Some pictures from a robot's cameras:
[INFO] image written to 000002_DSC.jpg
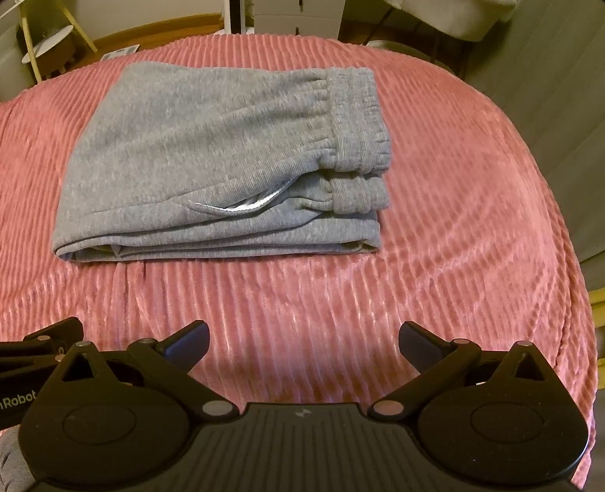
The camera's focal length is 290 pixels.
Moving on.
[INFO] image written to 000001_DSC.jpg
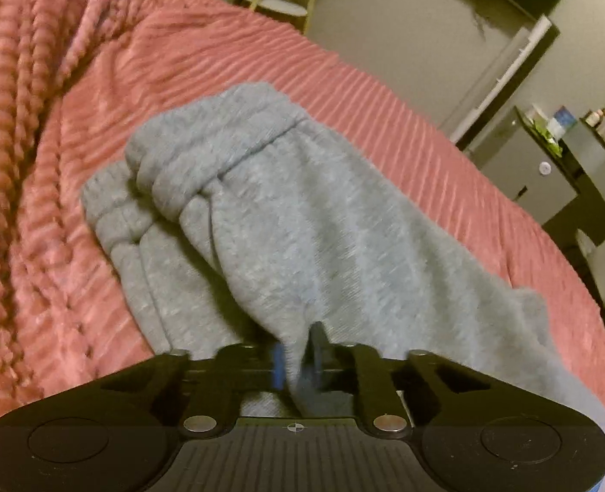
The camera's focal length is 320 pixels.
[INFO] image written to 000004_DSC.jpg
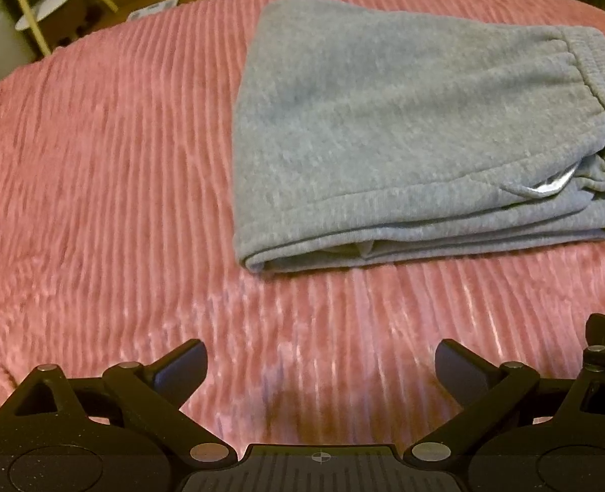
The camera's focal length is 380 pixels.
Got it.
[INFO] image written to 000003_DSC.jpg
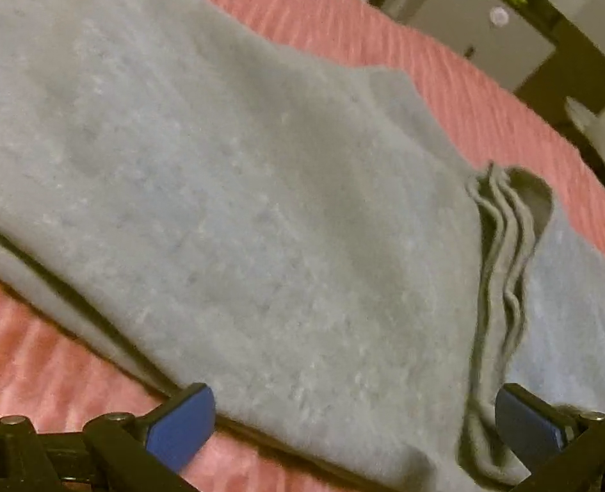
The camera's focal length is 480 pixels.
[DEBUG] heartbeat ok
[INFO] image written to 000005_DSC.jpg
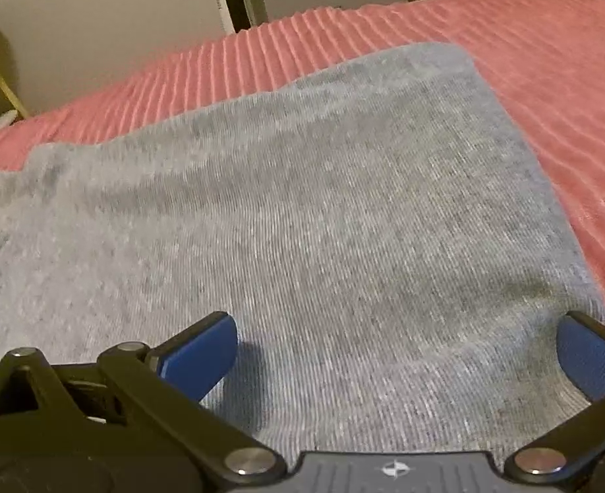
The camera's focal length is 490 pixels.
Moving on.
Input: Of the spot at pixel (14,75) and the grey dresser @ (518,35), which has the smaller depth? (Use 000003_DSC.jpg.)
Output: The spot at pixel (14,75).
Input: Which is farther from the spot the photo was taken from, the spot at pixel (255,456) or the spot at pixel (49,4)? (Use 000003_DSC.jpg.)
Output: The spot at pixel (49,4).
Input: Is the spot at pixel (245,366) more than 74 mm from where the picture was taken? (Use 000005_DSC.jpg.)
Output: Yep.
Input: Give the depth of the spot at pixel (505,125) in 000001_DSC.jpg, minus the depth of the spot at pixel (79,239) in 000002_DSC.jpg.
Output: 938 mm.
